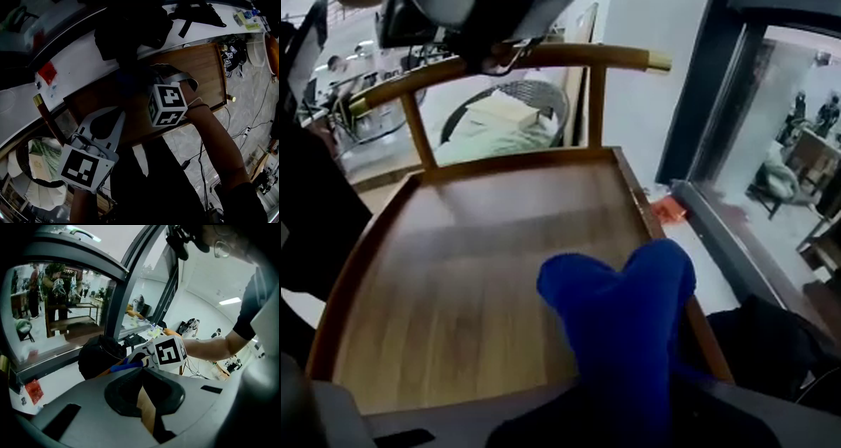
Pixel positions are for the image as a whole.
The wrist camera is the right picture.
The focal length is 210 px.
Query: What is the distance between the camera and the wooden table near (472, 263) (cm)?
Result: Around 18.0 centimeters.
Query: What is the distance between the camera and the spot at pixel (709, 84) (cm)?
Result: Around 50.0 centimeters.
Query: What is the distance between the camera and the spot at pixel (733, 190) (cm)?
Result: Around 76.7 centimeters.
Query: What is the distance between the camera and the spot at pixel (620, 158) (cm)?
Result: Around 26.1 centimeters.
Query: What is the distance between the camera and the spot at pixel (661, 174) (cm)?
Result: Around 71.4 centimeters.
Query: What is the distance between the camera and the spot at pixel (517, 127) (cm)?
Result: Around 77.5 centimeters.
